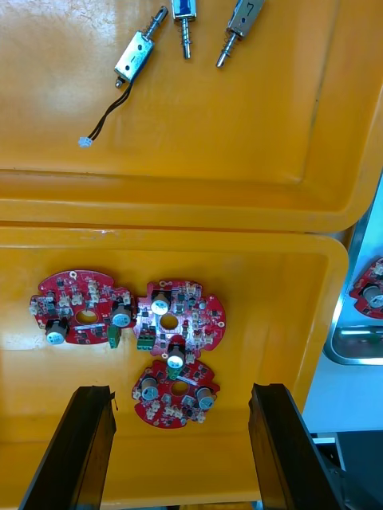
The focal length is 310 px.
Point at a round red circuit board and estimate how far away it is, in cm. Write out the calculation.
Position in the image: (197, 321)
Endpoints: (137, 314), (225, 328)
Span in pixels = √((225 − 137)² + (328 − 314)²) = 89 px
True span ≈ 8.5 cm
Depth = focal length × true span / span in pixels = 310 × 8.5 / 89 = 29.6 cm
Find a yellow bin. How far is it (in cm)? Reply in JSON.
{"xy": [278, 305], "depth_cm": 30.2}
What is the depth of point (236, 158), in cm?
25.4
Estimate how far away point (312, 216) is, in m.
0.21
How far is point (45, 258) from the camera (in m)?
0.27
